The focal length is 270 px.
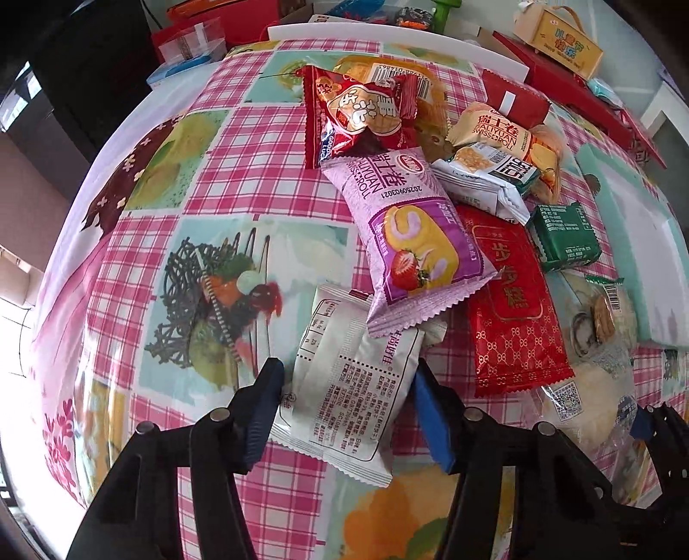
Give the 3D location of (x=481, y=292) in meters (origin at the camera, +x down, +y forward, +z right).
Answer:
(-0.002, 0.115, 0.066)

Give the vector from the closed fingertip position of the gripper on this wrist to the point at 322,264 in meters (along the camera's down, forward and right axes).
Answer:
(-0.052, 0.009, -0.011)

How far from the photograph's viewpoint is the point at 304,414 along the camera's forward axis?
0.105 metres

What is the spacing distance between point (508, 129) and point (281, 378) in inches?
8.57

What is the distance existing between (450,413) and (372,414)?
0.035m

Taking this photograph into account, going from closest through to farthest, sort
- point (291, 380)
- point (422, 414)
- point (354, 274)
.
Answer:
point (422, 414)
point (291, 380)
point (354, 274)

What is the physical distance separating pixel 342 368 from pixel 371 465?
0.152 feet

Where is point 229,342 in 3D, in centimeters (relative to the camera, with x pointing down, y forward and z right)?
(2.4, 12.6, -5.9)

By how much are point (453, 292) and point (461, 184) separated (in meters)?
0.070

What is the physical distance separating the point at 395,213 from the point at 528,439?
0.103m

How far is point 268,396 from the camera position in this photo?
0.305 feet

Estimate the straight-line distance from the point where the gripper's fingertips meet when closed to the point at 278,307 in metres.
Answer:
0.044

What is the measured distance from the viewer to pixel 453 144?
0.155 metres

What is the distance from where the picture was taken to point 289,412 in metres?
0.107

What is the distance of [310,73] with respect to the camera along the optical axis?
4.86 inches

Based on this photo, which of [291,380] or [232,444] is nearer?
[232,444]

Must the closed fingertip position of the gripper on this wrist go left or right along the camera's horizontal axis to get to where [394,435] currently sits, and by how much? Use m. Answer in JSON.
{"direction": "right", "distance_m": 0.025}

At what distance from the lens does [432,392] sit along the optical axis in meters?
0.089

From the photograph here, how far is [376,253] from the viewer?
0.364ft

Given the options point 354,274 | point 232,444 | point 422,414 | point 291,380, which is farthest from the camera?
point 354,274

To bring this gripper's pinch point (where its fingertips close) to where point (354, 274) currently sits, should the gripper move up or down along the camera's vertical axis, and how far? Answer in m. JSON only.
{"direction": "up", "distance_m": 0.046}

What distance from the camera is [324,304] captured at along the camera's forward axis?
0.120 meters

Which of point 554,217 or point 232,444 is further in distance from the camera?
point 554,217

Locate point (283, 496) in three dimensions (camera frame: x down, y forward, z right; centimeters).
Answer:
(10.0, 10.2, -3.0)

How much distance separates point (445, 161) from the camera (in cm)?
13.3

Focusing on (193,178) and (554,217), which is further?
(193,178)

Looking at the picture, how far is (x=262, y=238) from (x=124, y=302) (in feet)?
0.352
